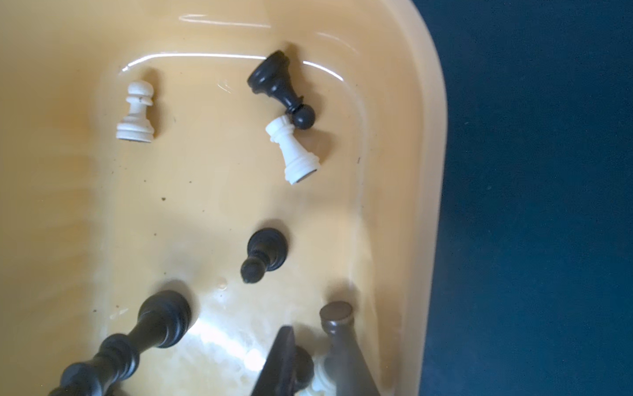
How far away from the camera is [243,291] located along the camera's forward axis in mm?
157

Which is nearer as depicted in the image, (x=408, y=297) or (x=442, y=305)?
(x=408, y=297)

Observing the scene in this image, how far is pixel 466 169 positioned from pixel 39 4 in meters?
0.187

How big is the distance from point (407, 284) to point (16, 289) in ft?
0.515

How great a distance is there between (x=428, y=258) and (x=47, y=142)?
6.23 inches

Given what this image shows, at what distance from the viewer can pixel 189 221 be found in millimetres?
154

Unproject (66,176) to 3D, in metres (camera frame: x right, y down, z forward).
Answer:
(-0.118, -0.009, 0.134)

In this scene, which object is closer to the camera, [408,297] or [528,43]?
[408,297]

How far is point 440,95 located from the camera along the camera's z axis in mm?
78

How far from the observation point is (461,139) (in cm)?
14.5

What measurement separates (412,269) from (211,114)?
11.8 cm

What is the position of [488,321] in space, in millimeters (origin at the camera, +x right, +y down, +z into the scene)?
(85, 57, 155)

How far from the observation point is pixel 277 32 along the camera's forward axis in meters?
0.130

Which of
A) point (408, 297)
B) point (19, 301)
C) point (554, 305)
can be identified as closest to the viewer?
point (408, 297)

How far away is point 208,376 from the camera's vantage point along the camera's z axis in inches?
6.45

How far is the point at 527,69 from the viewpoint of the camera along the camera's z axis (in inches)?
5.52

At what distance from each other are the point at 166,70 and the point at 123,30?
0.077 feet

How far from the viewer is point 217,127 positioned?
0.487ft

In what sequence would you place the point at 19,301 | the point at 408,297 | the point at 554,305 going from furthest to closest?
the point at 554,305
the point at 19,301
the point at 408,297

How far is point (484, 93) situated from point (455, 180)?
4.1 cm

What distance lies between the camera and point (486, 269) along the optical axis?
0.499ft

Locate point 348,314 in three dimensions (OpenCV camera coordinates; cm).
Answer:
(1.5, 5.1, 14.4)
